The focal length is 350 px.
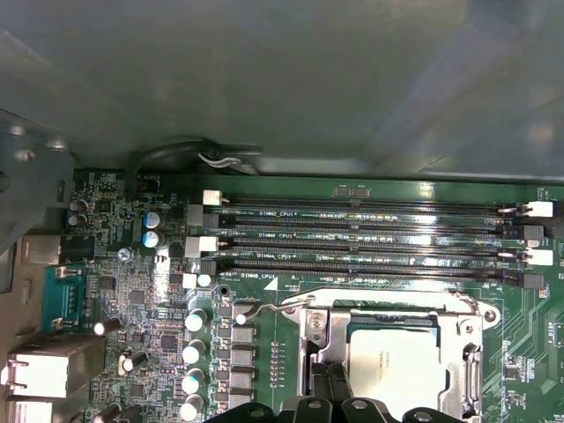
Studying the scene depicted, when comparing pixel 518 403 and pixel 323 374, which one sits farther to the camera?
pixel 518 403

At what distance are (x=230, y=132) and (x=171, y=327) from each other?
104 mm

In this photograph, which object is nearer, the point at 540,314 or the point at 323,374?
the point at 323,374

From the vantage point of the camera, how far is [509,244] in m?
0.157

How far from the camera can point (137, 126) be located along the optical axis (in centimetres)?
10.8

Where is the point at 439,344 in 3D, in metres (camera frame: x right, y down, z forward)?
(0.071, 0.058, 0.156)

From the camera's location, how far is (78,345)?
0.152 m

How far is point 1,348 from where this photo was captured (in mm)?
140

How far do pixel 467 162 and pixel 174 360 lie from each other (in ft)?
0.519

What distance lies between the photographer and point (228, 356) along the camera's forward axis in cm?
16.4

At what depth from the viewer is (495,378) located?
0.162m

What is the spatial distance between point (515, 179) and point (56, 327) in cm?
22.7

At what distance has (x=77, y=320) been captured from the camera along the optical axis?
168 mm

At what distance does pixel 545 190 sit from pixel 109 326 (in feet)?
0.708

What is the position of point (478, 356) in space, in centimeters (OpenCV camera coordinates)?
(8.9, 6.4, 15.6)

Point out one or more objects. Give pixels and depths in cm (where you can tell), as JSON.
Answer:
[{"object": "wire locking lever", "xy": [253, 312]}, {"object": "cpu", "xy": [396, 366], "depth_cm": 15.6}]

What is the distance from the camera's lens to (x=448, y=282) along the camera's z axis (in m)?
0.163

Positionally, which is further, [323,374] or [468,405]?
[468,405]
